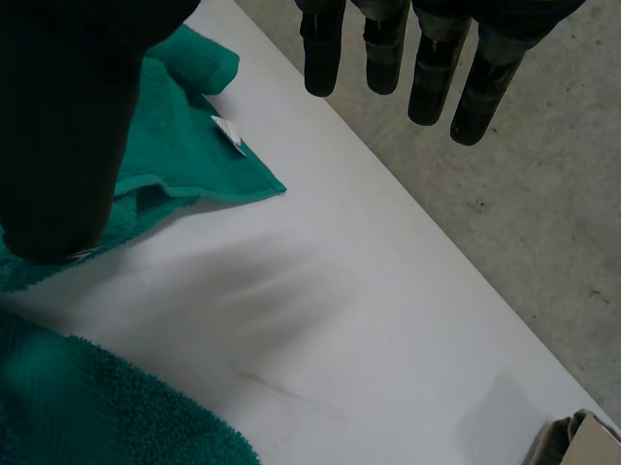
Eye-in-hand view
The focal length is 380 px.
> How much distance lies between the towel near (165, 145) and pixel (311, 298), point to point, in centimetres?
~17.0 cm
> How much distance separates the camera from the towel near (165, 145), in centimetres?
Close to 30.2 cm.
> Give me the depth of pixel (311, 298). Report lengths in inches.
It's about 12.4 in away.
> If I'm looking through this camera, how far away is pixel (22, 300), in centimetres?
The depth is 18.1 cm.
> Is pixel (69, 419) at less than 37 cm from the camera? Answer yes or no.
yes
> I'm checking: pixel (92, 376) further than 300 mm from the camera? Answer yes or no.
no
